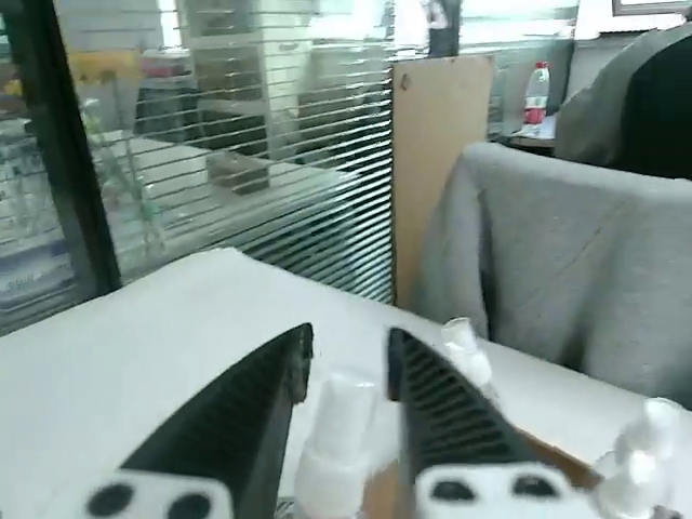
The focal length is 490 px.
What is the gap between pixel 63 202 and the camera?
65.2 centimetres

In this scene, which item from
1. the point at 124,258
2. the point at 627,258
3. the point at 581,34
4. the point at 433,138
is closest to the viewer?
the point at 627,258

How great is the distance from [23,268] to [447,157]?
788 millimetres

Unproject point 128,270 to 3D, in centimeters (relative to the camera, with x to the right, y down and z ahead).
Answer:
(-35.4, 1.7, 76.1)

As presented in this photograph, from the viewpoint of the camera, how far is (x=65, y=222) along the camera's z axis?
660 millimetres

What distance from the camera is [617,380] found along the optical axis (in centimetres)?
45.2

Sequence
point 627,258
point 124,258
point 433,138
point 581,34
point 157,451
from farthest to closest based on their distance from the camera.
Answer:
point 581,34, point 433,138, point 124,258, point 627,258, point 157,451

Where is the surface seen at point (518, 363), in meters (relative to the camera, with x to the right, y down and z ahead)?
(0.159, 0.102, 0.479)

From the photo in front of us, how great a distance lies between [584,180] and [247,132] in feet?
2.09

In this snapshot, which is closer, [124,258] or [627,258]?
[627,258]

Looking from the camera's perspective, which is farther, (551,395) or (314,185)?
(314,185)

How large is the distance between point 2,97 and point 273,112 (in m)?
0.43

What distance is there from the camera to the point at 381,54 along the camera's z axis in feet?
3.46

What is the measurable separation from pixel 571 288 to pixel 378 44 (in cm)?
78.2

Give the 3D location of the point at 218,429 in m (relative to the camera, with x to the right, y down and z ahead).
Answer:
(-0.025, 0.031, 0.090)

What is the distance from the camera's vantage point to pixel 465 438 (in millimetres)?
87

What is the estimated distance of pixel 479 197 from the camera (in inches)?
18.37

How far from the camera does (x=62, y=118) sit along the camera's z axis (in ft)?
2.05

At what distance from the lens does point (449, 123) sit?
1.02 metres

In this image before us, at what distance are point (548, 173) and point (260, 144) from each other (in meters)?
0.62

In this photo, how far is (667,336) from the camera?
42.8cm

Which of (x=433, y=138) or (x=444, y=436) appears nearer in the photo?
(x=444, y=436)

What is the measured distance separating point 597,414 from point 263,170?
70.3cm
